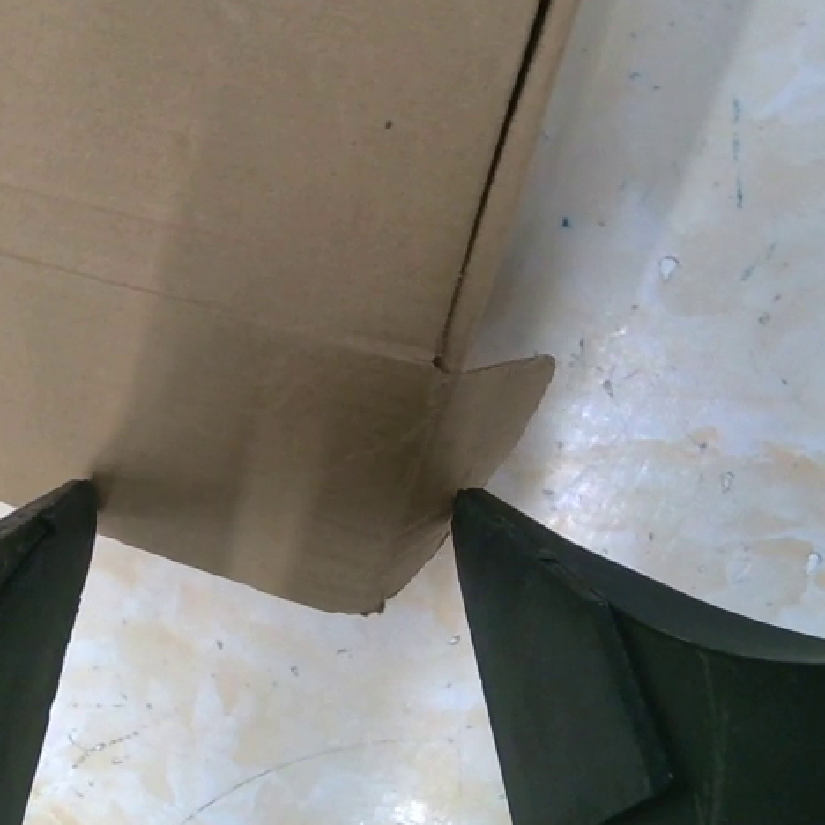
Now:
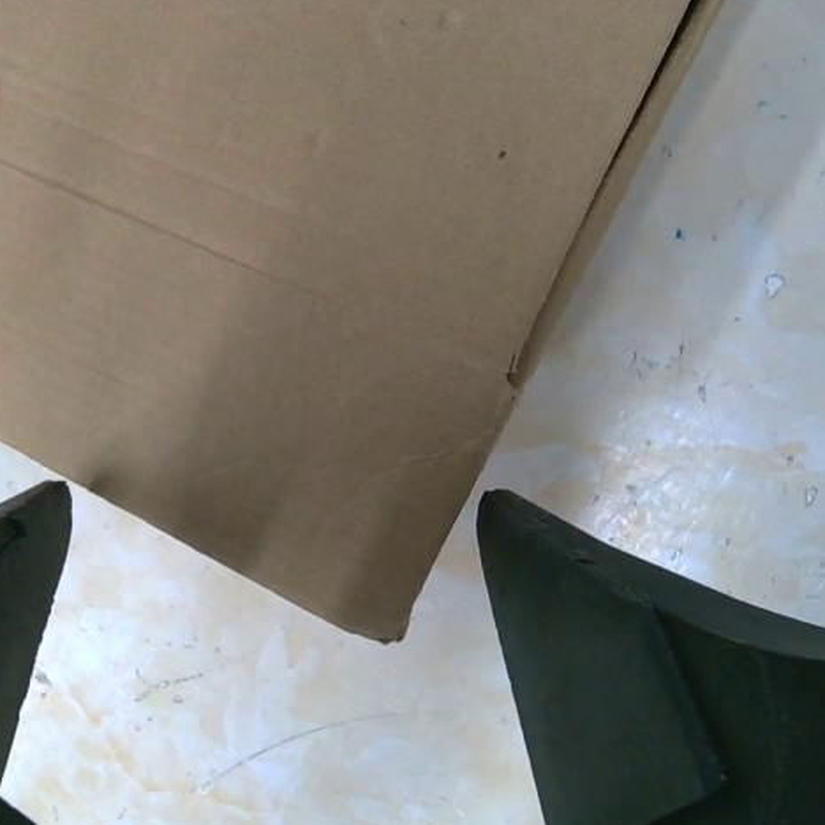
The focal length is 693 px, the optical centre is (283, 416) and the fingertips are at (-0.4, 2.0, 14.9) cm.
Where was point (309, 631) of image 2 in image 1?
[240, 676]
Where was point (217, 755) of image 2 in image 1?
[166, 811]
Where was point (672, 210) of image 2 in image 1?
[555, 199]
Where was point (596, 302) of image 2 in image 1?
[488, 303]
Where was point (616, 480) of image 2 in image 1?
[531, 486]
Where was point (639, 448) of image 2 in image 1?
[550, 451]
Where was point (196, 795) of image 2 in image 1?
out of view
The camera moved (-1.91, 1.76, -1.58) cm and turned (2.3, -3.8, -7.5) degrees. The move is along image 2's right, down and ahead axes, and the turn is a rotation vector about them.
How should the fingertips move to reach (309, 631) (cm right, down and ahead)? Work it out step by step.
In image 1: (240, 676)
Lens distortion: small
Corrected for the turn = (240, 676) rotated by (-2.3, 3.8, 7.5) degrees = (250, 702)
Shift in y = 702 − 631 = 71 px
Pixels from centre = 702 − 416 = 286 px
Depth = (focal length × move down − pixels from centre × move ahead) / shift = (693 × 1.76 − 286 × (-1.58)) / 71 = (1219.68 − (-451.88)) / 71 = 1671.56 / 71 = 23.5 cm
Right of the camera = (x − centre x) × depth / focal length = (309 − 283) × 23.5 / 693 = 0.9 cm
Down from the camera = (y − centre y) × depth / focal length = (631 − 416) × 23.5 / 693 = 7.3 cm
From the fingertips = (right, down, depth) − fingertips = (0.9, 7.3, 23.5) − (-0.4, 2.0, 14.9) = (1.3, 5.3, 8.6) cm
Between the fingers? no
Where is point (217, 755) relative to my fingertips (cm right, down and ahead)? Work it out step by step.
In image 1: (166, 811)
Lens distortion: small
Corrected for the turn = (166, 811) rotated by (-2.3, 3.8, 7.5) degrees = (158, 828)
Shift in y = 828 − 755 = 73 px
Pixels from centre = 828 − 416 = 412 px
Depth = (focal length × move down − pixels from centre × move ahead) / shift = (693 × 1.76 − 412 × (-1.58)) / 73 = (1219.68 − (-650.96)) / 73 = 1870.64 / 73 = 25.6 cm
Right of the camera = (x − centre x) × depth / focal length = (217 − 283) × 25.6 / 693 = -2.4 cm
Down from the camera = (y − centre y) × depth / focal length = (755 − 416) × 25.6 / 693 = 12.5 cm
From the fingertips = (right, down, depth) − fingertips = (-2.4, 12.5, 25.6) − (-0.4, 2.0, 14.9) = (-2.0, 10.5, 10.7) cm
Between the fingers? no
